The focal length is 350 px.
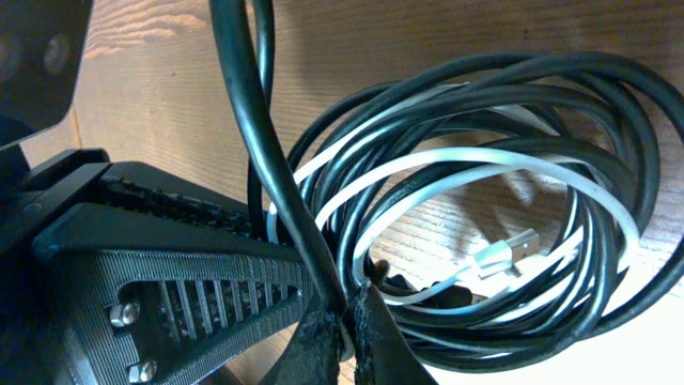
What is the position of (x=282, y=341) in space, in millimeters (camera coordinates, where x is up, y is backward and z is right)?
(-135, -311, -51)

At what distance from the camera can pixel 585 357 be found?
0.15m

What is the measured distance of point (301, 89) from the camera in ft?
0.76

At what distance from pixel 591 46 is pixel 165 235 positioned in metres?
0.16

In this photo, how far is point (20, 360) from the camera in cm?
7.4

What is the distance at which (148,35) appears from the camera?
0.37m

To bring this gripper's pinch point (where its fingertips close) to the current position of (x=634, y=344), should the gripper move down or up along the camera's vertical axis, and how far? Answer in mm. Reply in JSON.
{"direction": "down", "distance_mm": 26}

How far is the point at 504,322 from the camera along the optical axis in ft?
0.37

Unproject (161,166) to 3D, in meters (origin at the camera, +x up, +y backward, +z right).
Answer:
(0.030, -0.418, -0.214)

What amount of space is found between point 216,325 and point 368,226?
0.05 metres

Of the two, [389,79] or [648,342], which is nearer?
[648,342]

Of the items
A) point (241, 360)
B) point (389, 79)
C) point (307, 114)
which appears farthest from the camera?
point (241, 360)

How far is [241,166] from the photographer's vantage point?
0.30 meters

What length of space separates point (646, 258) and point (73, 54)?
0.20 meters

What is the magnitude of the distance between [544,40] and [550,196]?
0.206 ft

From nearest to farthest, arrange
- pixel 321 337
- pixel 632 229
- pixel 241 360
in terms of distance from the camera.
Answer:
pixel 321 337, pixel 632 229, pixel 241 360

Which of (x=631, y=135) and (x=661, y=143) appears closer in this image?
(x=631, y=135)

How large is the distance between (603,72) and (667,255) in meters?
0.08

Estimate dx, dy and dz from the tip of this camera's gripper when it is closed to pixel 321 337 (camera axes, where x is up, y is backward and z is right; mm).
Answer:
(7, 28, -3)

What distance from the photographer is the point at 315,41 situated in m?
0.21

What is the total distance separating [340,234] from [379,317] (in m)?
0.03

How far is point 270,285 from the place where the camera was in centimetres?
10.3

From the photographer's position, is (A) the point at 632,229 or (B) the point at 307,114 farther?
(B) the point at 307,114

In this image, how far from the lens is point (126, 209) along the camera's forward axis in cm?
10.5

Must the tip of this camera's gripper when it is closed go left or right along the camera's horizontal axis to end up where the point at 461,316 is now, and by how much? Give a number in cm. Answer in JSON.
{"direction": "right", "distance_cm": 4.0}

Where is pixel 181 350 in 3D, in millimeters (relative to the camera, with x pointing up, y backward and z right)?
(-46, -100, -46)

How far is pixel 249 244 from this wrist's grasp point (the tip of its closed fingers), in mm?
32
